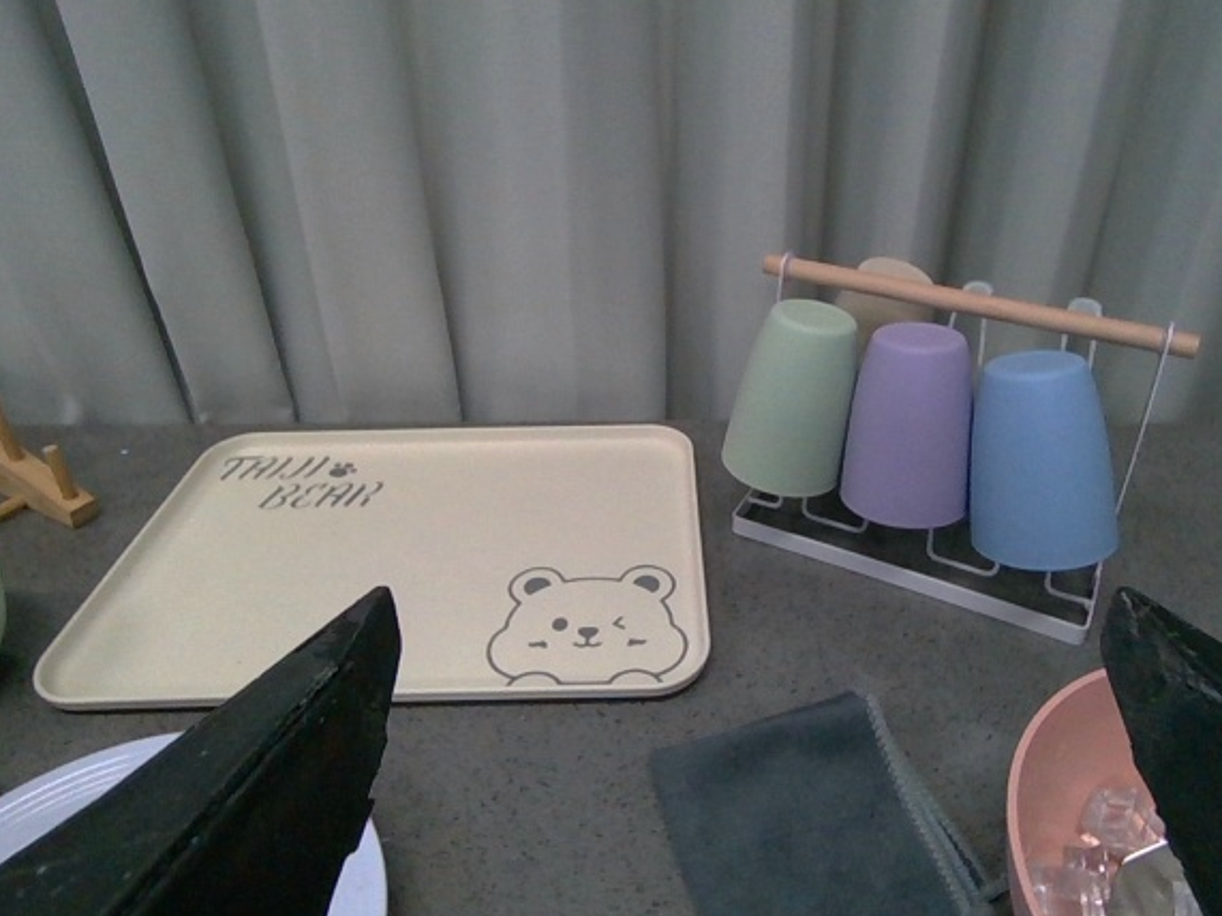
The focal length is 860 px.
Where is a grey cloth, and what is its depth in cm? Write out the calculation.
Location: (799, 814)
Edge pixels: (683, 875), (931, 800)
Size in the image = sqrt((931 - 683)^2 + (875 - 800)^2) = 259 px
Actual size ≈ 12.1 cm
Distance = focal length * actual size / size in the image = 860 * 12.1 / 259 = 40.2 cm
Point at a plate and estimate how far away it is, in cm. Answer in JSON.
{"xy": [52, 797], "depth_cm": 38.3}
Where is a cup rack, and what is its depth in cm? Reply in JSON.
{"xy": [936, 566], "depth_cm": 54.3}
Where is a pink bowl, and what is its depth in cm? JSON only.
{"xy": [1075, 743], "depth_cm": 34.6}
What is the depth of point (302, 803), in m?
0.078
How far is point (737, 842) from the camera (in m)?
0.384
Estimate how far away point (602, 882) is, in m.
0.373
